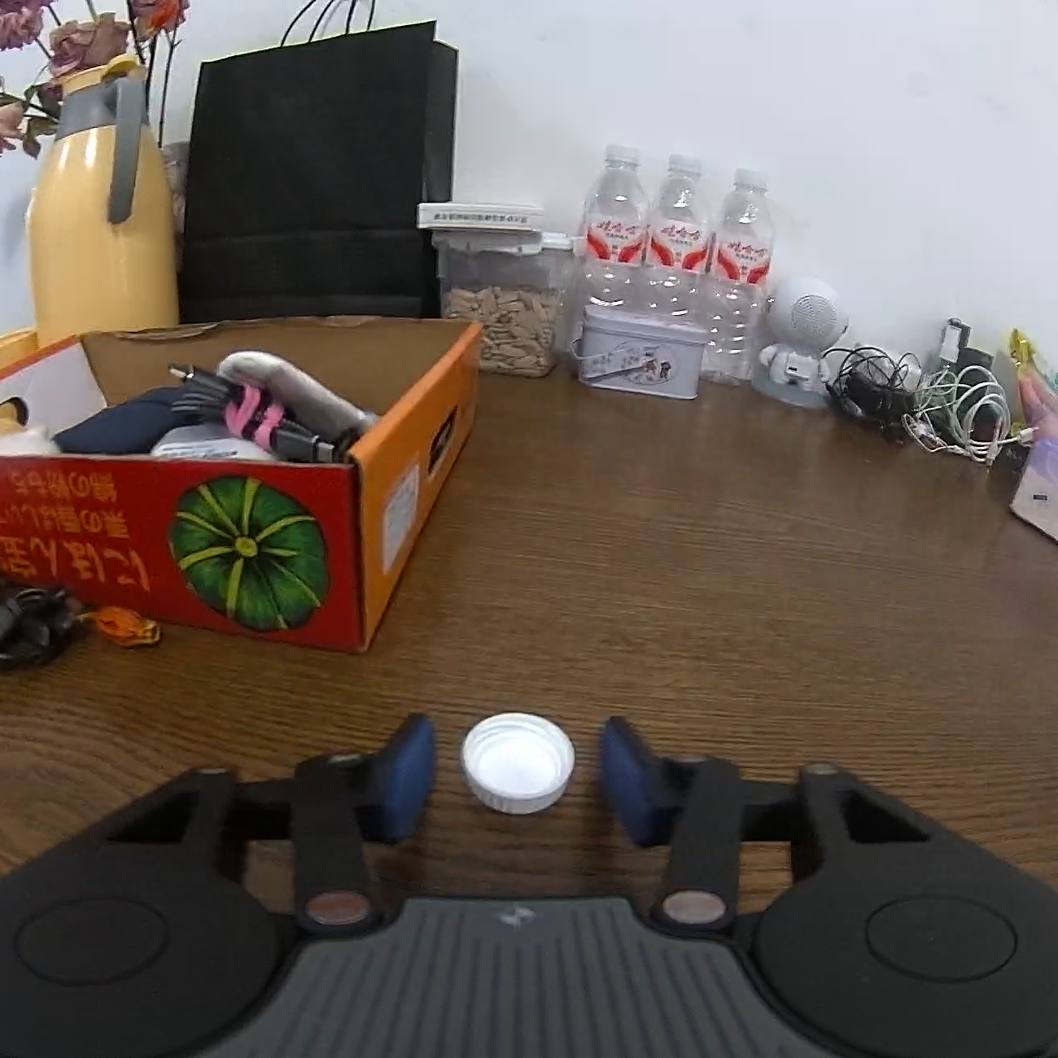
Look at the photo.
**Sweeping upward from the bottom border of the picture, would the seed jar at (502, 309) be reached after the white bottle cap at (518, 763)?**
yes

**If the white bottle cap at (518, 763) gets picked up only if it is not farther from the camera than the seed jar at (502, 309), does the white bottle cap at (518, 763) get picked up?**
yes

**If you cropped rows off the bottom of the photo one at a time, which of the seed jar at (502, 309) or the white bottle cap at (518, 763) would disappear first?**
the white bottle cap

